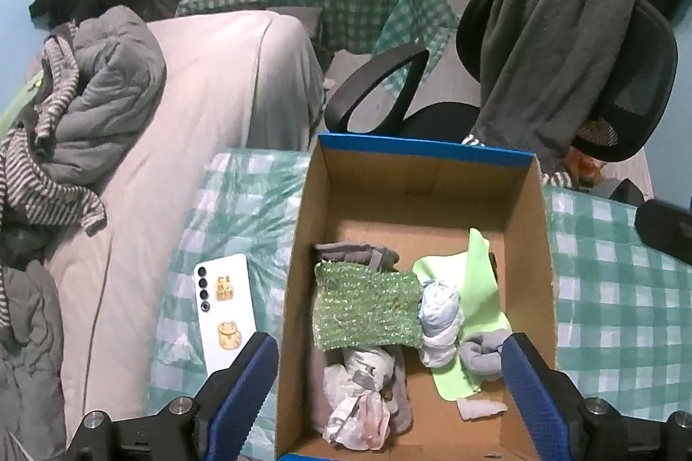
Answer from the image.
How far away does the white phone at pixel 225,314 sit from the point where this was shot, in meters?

About 0.362 meters.

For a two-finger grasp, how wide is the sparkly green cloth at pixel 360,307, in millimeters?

It measures about 97 millimeters.

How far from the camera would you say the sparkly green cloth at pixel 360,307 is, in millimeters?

Close to 297 millimeters.

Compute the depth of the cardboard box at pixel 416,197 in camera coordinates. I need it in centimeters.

That's 41.9 centimeters.

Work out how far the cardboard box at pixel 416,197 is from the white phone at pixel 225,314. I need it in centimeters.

My estimate is 27.3 centimeters.

